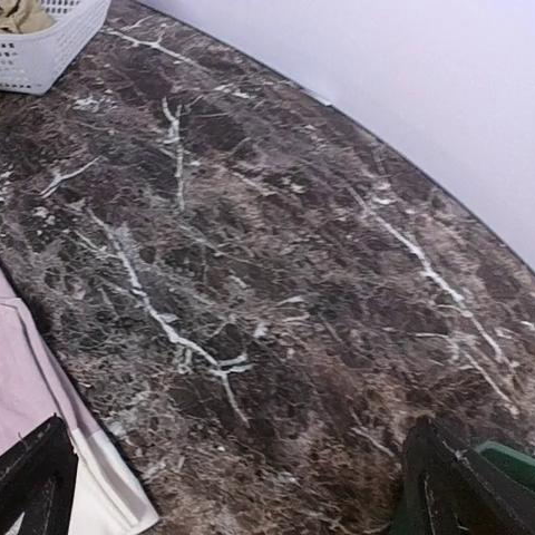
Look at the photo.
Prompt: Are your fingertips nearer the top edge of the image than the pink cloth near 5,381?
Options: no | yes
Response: no

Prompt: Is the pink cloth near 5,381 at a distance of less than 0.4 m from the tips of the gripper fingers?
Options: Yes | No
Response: Yes

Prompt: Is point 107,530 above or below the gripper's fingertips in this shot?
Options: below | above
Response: below

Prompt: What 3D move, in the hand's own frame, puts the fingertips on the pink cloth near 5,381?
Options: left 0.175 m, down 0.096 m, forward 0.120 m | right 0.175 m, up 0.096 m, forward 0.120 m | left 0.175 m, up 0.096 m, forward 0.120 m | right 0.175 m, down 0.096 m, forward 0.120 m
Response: left 0.175 m, down 0.096 m, forward 0.120 m

